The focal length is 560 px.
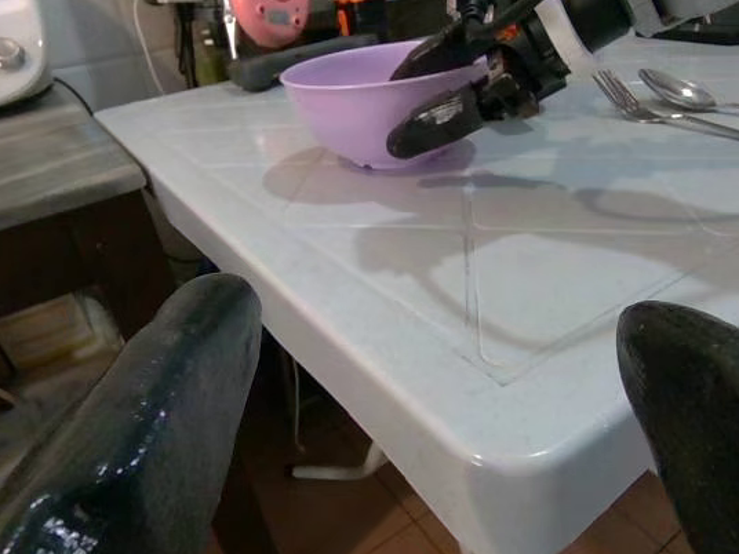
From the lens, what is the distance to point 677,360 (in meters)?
0.082

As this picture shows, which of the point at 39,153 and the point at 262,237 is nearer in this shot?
the point at 262,237

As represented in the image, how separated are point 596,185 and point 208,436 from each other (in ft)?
0.967

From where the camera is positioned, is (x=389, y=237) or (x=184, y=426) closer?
(x=184, y=426)

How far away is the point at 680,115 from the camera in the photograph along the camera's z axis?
1.335 feet

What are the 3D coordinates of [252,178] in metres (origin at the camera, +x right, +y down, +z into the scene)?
(-0.084, -0.072, 0.411)

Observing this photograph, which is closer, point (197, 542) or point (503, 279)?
point (197, 542)

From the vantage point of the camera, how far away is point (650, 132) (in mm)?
383

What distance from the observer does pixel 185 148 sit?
1.682 feet

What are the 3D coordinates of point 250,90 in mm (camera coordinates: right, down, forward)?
(-146, -230, 695)

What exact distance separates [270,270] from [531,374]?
0.153m

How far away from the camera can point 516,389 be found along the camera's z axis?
0.187 metres

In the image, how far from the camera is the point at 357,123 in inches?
13.40

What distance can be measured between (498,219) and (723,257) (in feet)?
0.351

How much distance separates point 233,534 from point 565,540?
658 millimetres

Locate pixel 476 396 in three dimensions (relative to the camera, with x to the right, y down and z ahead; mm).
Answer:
(36, 40, 188)

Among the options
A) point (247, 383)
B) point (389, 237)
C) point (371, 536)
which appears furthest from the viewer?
point (371, 536)

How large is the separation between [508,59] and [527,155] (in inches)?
3.87

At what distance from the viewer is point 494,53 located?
29.3cm

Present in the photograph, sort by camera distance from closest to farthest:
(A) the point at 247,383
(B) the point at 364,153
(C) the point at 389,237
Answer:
(A) the point at 247,383
(C) the point at 389,237
(B) the point at 364,153

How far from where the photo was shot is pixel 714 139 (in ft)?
1.179

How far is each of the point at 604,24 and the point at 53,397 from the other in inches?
37.91

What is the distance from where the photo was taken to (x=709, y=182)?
0.995 feet
